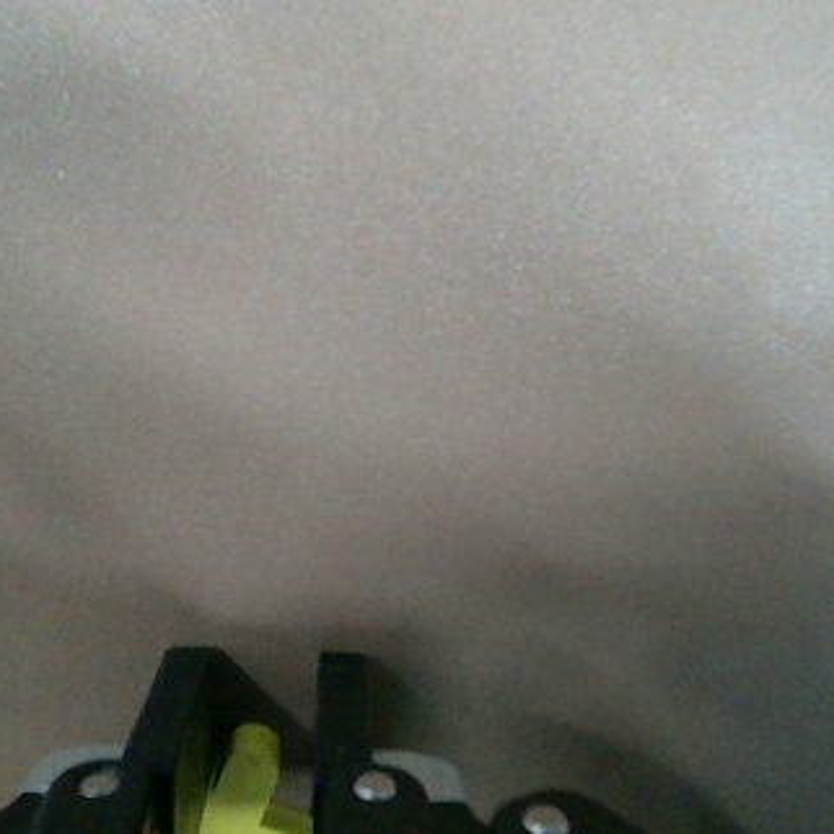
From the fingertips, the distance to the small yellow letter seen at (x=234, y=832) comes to 2 cm.
